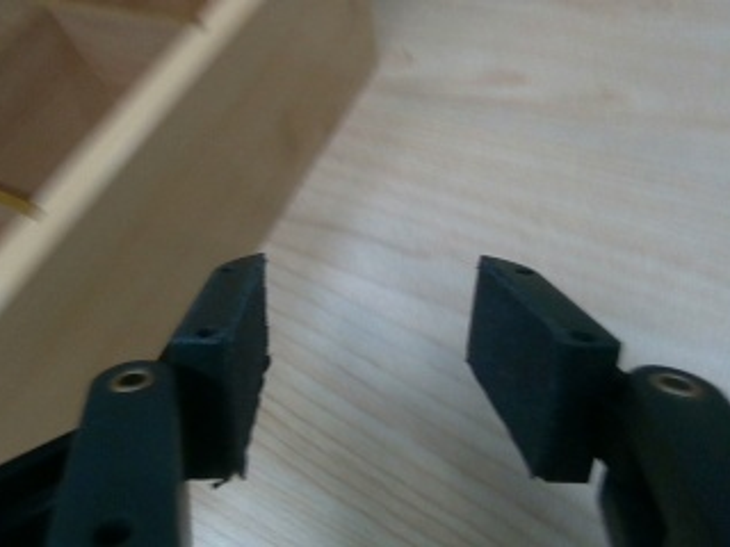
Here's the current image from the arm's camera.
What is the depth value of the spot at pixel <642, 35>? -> about 0.217 m
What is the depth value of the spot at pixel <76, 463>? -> about 0.052 m
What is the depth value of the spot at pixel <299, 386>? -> about 0.158 m
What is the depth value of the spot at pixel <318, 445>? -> about 0.148 m
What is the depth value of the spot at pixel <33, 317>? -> about 0.106 m
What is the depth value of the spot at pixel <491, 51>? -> about 0.224 m
